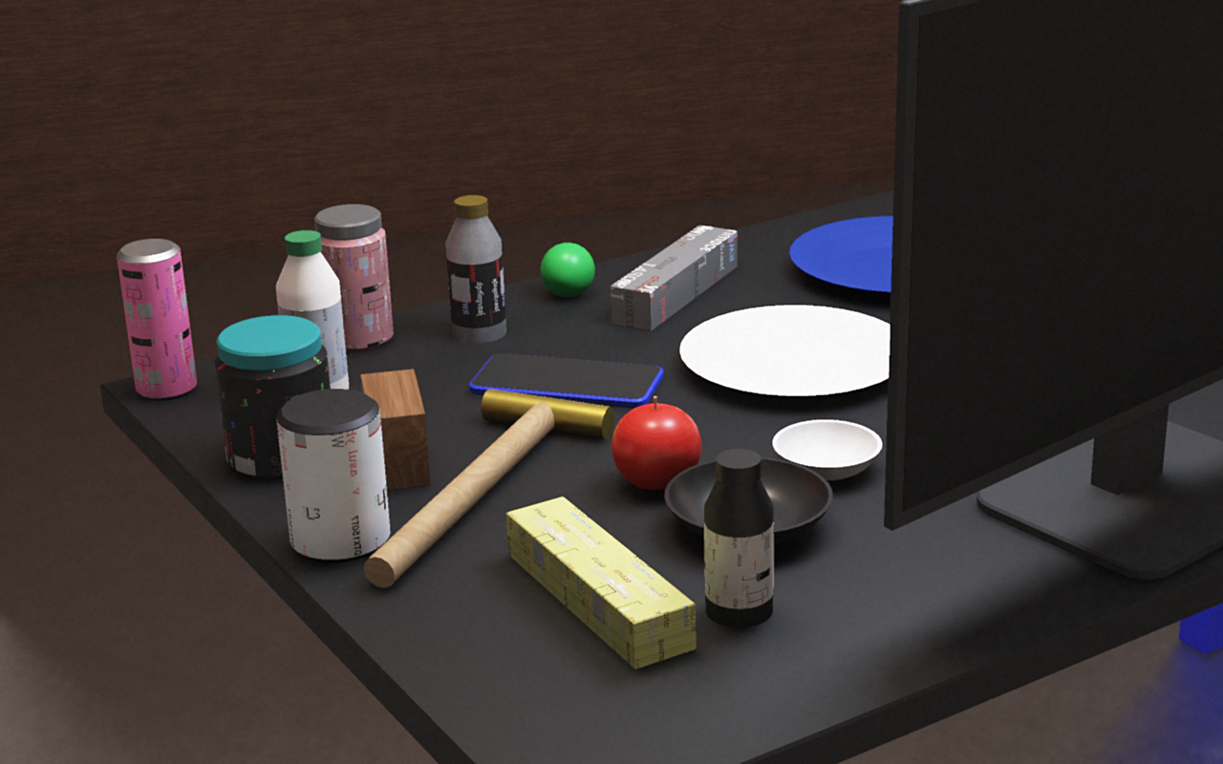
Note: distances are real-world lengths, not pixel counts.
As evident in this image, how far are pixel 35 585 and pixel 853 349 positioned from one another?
1985 millimetres

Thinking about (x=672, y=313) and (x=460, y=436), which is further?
(x=672, y=313)

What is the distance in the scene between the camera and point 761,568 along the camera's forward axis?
130.3 cm

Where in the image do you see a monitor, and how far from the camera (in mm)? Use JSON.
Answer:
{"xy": [1059, 272], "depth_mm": 1307}

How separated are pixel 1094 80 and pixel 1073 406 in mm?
235

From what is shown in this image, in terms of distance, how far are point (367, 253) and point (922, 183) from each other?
2.254 ft

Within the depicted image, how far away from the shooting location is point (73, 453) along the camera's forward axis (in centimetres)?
375.5

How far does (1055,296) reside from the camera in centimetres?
131.2

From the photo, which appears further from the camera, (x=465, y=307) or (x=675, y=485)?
(x=465, y=307)

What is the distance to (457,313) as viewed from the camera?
178.6 centimetres

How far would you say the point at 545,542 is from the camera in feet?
4.46

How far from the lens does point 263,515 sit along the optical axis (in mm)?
1489

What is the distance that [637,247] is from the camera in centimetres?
472.2

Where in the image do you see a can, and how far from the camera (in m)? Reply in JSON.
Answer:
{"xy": [157, 319], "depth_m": 1.658}

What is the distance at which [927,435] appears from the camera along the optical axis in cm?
126.9

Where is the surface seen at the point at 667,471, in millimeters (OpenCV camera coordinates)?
(43, 68, 1475)

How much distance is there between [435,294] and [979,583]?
320.2 cm

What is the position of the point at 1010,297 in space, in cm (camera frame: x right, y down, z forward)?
(26.4, -5.6, 128.1)

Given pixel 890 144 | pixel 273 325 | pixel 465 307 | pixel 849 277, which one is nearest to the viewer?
pixel 273 325
